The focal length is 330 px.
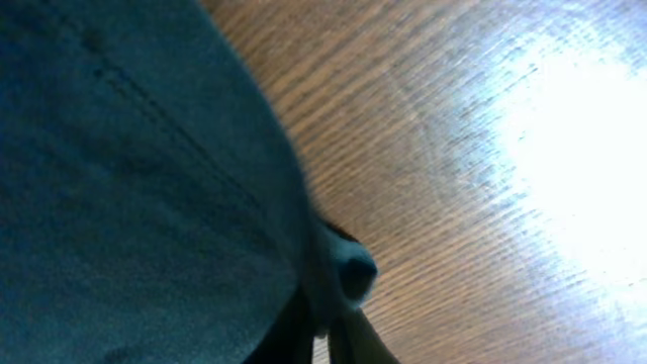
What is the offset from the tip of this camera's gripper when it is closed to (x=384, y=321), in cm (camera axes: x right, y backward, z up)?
(2.0, -0.6, -0.9)

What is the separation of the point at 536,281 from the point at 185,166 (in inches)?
3.95

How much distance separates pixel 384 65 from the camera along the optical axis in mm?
66

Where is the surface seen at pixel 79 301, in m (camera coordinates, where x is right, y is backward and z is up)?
(-0.076, -0.102, -0.038)

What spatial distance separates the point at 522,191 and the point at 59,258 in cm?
12.6

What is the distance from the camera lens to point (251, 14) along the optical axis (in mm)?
62

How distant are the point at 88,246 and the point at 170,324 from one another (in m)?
0.036

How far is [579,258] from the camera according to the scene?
0.292 ft

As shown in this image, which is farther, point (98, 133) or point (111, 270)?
point (111, 270)

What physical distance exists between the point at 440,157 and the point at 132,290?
9.6cm

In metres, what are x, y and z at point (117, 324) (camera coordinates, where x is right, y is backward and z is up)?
(-0.066, -0.107, -0.047)

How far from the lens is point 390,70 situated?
6.6 centimetres

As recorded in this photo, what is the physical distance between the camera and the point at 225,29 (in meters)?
0.063

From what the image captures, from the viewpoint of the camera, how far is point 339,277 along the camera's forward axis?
9.2cm

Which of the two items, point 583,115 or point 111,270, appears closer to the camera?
point 583,115

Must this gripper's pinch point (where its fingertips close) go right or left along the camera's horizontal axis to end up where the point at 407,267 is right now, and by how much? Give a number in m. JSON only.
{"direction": "right", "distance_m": 0.024}

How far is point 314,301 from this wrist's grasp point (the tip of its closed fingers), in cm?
0.6

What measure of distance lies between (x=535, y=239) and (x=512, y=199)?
0.61 inches

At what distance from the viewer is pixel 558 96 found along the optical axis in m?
0.068

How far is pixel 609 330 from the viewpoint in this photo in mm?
103

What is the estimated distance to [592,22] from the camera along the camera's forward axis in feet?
0.202

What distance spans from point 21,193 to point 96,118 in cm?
3.3

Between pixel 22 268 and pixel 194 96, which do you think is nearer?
pixel 194 96

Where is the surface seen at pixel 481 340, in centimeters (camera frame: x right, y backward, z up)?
(5.2, -10.6, -5.2)

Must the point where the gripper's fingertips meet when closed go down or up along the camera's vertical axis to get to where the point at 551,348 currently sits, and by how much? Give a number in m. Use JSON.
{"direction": "down", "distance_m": 0.021}
